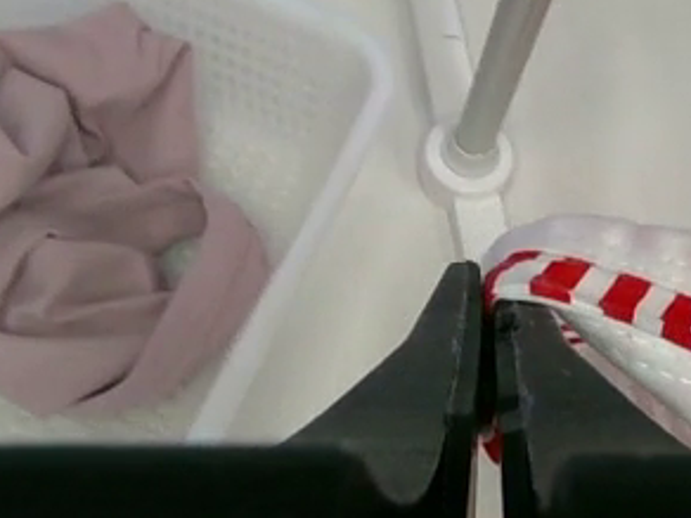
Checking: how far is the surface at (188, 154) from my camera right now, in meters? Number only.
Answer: 0.557
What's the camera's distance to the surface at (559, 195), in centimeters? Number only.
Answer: 57.4
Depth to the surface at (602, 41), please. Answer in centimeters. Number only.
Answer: 61.7
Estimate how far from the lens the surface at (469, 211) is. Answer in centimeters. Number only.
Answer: 55.1
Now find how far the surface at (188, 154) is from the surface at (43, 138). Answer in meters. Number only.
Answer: 0.089
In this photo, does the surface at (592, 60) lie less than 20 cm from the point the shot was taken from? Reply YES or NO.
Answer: NO
